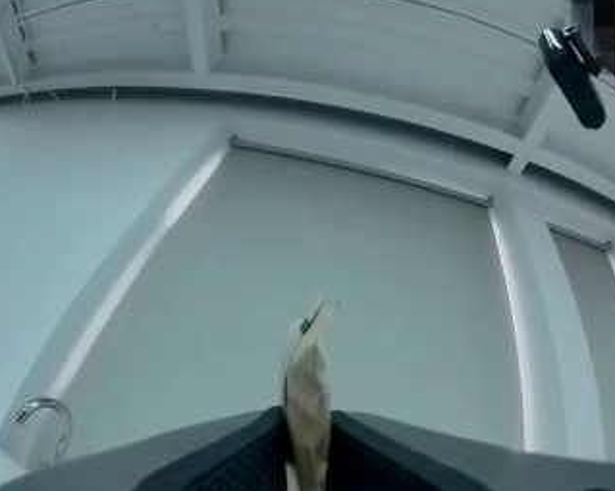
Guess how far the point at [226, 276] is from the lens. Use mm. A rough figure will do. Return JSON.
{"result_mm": 1064}
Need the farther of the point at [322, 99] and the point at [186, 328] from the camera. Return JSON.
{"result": "point at [322, 99]"}
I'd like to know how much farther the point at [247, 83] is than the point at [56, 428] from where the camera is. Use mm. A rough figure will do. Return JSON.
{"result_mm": 906}
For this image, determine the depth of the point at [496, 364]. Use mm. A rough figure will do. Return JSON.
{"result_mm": 939}
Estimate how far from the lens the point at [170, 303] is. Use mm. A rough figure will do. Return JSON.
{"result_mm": 959}
